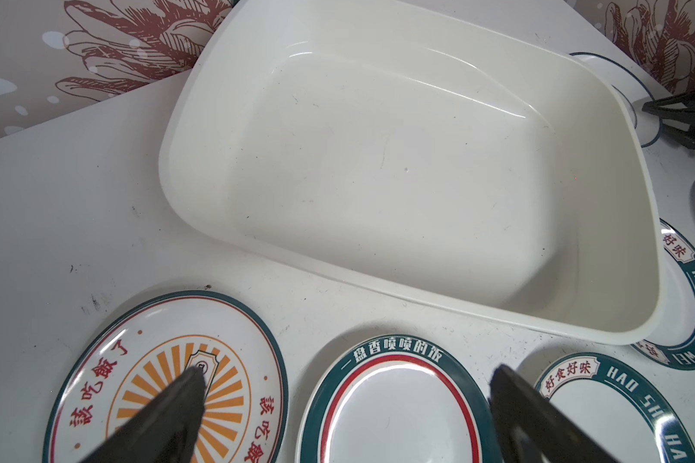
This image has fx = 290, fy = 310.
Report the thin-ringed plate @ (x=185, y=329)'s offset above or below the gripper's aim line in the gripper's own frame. Down 122 millimeters.
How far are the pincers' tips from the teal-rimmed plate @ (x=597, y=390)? Approximately 359 millimeters.
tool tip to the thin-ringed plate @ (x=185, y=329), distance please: roughly 232 millimeters
